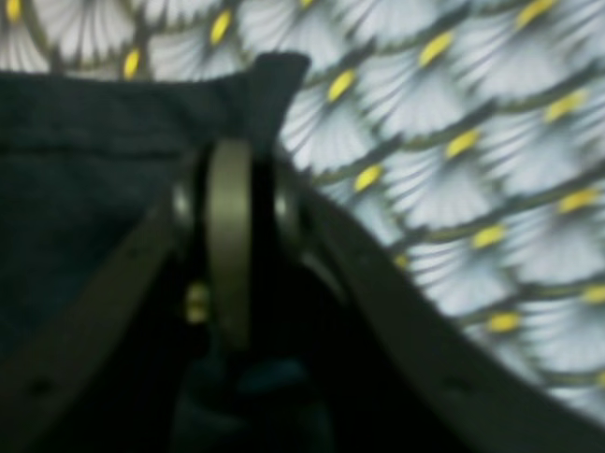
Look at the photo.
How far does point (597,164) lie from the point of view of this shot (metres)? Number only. 0.146
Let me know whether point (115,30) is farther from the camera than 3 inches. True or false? true
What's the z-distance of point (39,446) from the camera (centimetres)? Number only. 4.8
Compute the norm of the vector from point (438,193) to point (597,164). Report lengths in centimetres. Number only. 4.3
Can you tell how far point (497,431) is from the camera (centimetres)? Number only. 5.4
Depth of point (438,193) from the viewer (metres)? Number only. 0.147
